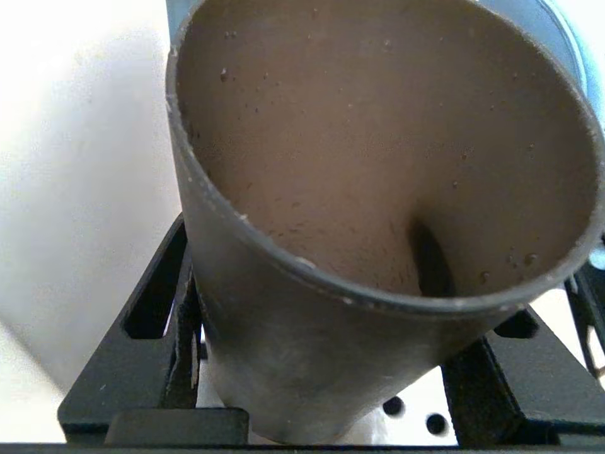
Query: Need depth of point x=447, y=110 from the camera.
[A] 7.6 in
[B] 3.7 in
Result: B
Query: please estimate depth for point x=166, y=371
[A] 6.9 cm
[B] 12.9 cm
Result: A
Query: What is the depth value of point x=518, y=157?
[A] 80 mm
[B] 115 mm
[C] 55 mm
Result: A
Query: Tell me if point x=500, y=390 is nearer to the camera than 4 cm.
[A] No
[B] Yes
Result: A
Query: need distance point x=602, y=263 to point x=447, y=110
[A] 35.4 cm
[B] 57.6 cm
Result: A
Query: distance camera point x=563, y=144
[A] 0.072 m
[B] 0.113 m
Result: A
